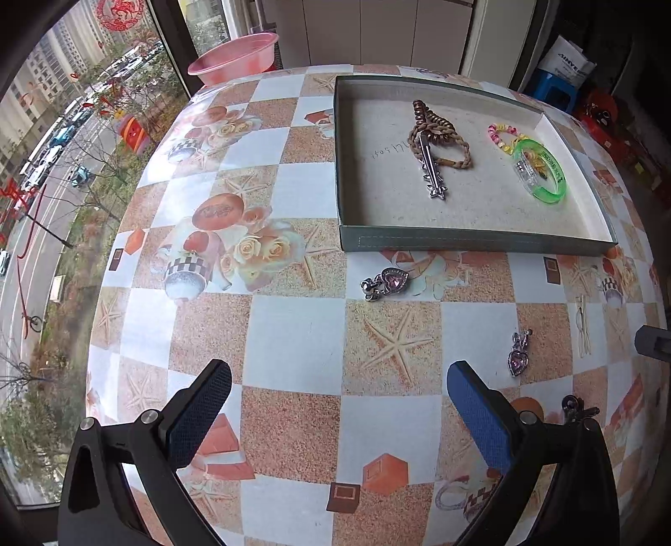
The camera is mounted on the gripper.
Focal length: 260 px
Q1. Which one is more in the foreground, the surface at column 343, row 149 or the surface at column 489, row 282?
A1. surface at column 489, row 282

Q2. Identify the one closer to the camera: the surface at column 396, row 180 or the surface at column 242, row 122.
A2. surface at column 396, row 180

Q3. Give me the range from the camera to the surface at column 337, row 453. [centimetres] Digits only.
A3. 14.2

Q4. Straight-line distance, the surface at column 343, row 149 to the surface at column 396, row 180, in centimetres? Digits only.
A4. 5.9

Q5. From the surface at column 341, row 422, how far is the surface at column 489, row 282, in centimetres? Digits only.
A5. 14.7

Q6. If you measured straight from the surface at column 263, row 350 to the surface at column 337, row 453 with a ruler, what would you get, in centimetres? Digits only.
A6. 8.5

